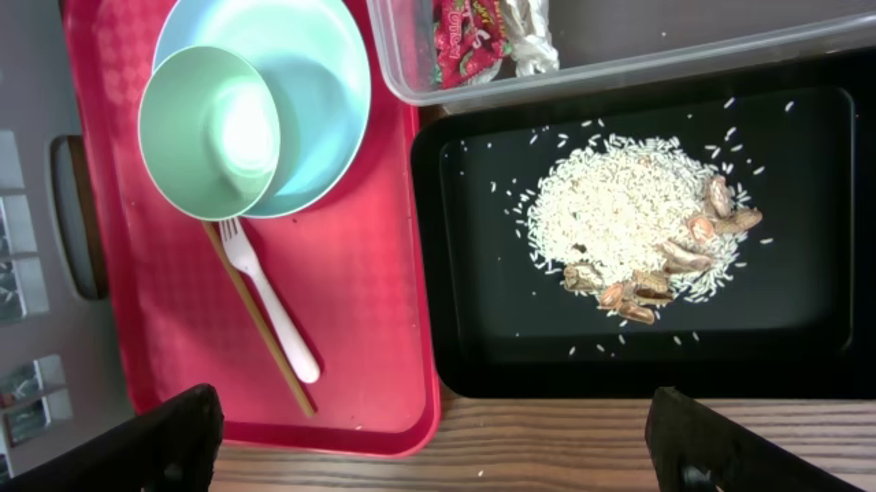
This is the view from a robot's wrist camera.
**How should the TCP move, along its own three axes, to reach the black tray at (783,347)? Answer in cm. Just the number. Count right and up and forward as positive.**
22.2, -10.4, 15.7

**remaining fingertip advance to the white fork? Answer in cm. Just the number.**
25.4

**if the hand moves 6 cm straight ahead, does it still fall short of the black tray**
Yes.

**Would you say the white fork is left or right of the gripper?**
left

